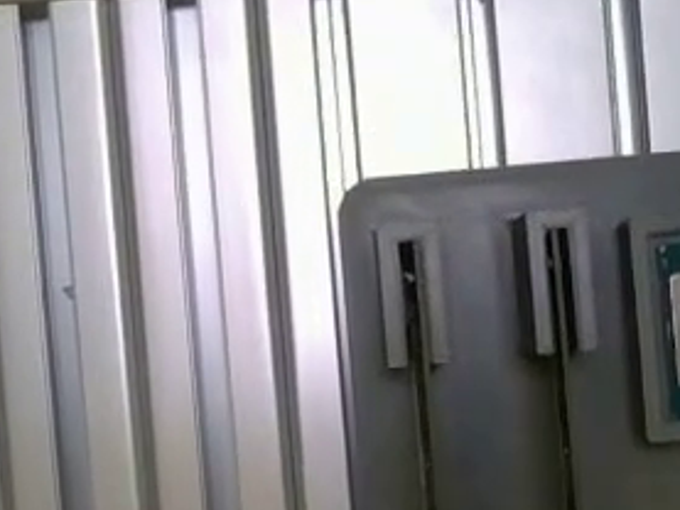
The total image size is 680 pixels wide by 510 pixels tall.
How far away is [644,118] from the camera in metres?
0.27

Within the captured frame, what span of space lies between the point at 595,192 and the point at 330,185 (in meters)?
0.07

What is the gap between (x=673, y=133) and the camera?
0.867 ft

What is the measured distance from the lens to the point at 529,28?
0.27m

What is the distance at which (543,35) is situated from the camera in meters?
0.27

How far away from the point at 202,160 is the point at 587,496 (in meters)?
0.14

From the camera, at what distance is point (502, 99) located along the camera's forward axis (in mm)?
266

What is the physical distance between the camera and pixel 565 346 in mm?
229

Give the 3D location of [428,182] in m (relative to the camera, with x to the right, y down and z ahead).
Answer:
(0.023, -0.019, 0.258)

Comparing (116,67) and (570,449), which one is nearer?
(570,449)

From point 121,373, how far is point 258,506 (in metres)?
0.05

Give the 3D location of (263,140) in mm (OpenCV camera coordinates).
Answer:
(-20, -30, 266)

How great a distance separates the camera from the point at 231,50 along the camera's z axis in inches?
10.56

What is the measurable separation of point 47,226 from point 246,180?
55mm

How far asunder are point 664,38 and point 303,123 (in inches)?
3.95

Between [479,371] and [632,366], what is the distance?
40 mm

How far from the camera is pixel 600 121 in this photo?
10.42 inches

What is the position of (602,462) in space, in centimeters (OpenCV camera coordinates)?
(6.9, 5.5, 25.0)

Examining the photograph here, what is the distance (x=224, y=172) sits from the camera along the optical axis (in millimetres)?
265
